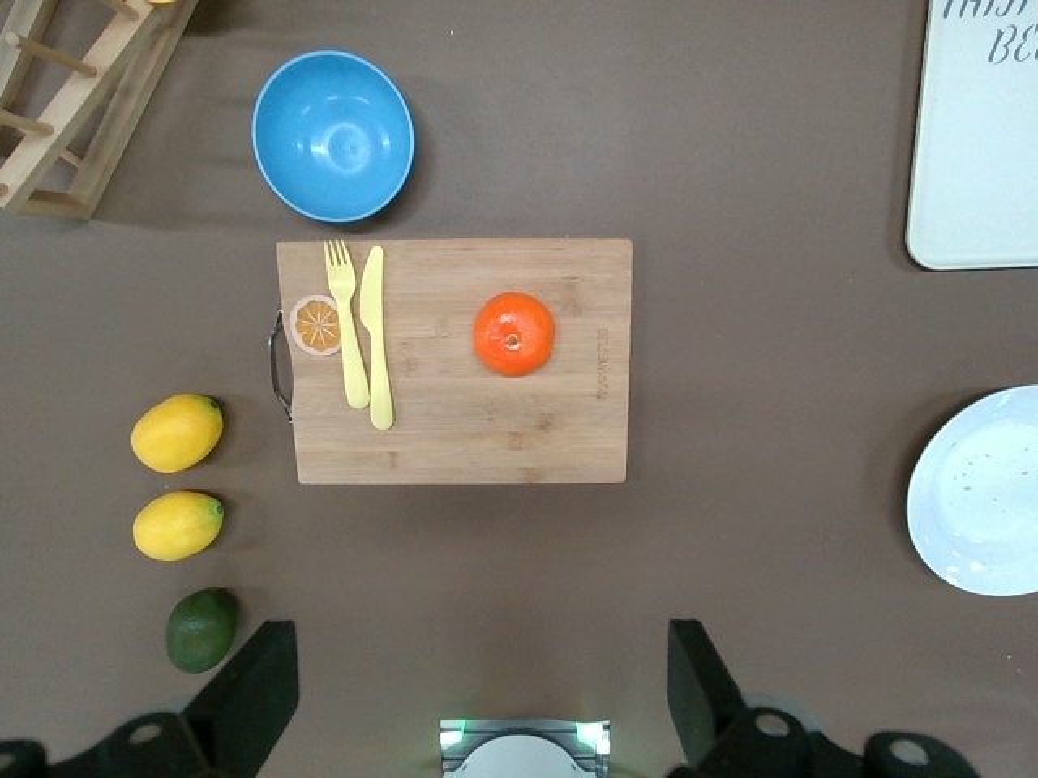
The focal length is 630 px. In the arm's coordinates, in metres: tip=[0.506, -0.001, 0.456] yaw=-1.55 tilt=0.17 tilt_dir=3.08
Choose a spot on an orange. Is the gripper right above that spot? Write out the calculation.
Orange: pixel (513, 331)
Going straight down, the gripper lands at: (518, 349)
Error right in the picture ≈ -0.005 m
Error up in the picture ≈ 0.016 m
Picture right, in the arm's axes = (cos(yaw), sin(yaw)) = (cos(-1.55), sin(-1.55)) = (0.021, -1.000)
Picture up, in the arm's axes = (-sin(yaw), cos(yaw)) = (1.000, 0.021)
Move = error right × picture right + error up × picture up = -0.005 × (0.021, -1.000) + 0.016 × (1.000, 0.021) = (0.016, 0.005) m
Target = tip + move = (0.506, -0.001) + (0.016, 0.005) = (0.522, 0.004) m
Length of the move = √(0.016² + 0.005²) = 0.017 m
Lined up (within 0.02 m)? 0.017 < 0.02, so yes
